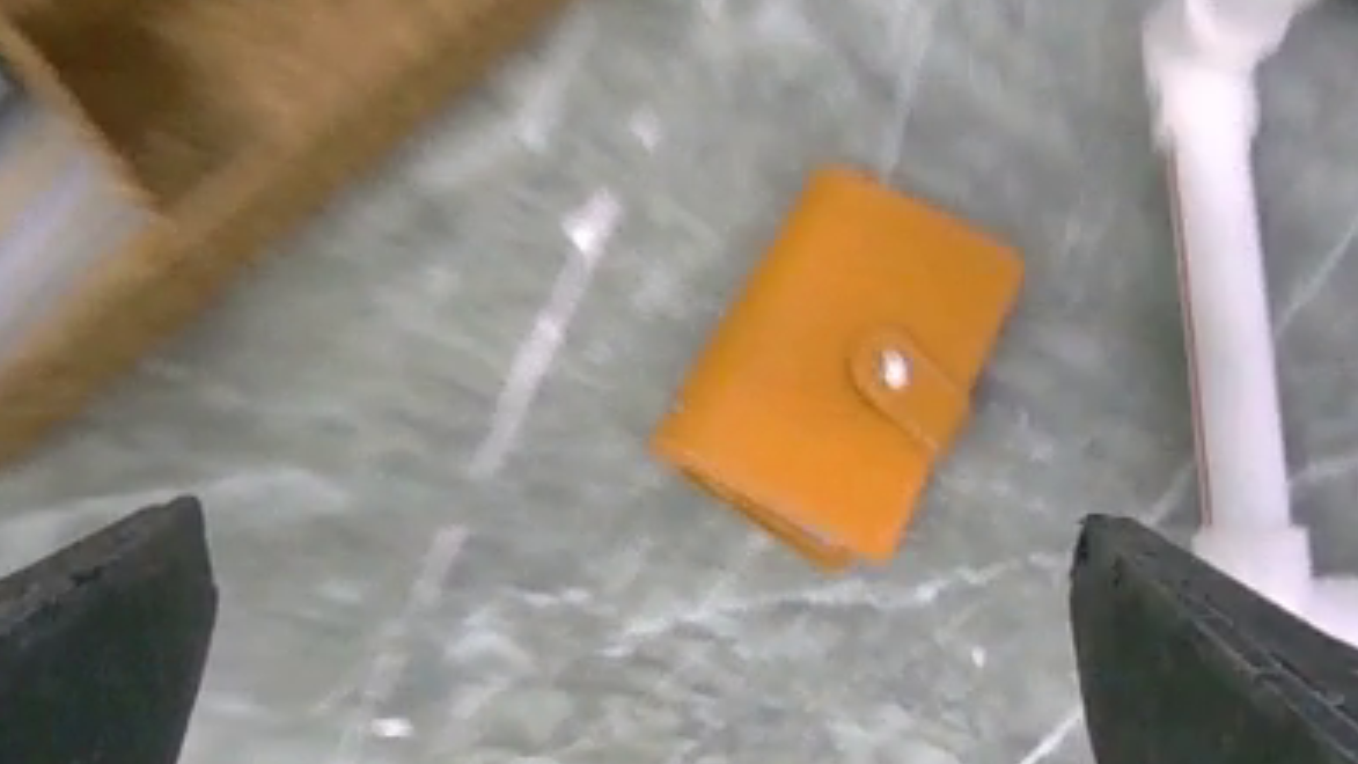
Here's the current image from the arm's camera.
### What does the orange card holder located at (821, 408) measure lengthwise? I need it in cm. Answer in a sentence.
I make the orange card holder located at (821, 408) about 11.2 cm.

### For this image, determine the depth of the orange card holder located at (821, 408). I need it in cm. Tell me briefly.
About 45.0 cm from the camera.

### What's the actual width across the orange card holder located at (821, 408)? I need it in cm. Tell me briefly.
Roughly 7.6 cm.

